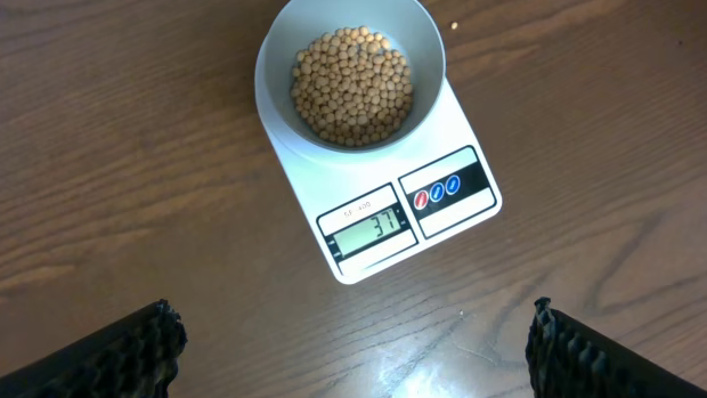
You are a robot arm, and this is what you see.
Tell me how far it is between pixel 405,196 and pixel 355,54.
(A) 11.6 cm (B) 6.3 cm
(A)
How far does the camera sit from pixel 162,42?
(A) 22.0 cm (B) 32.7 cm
(B)
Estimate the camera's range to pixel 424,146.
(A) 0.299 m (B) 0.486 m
(A)
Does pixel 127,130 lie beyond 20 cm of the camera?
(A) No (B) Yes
(B)
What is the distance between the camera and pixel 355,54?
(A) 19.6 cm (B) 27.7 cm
(B)
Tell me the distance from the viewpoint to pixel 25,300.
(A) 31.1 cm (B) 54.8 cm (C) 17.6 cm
(A)
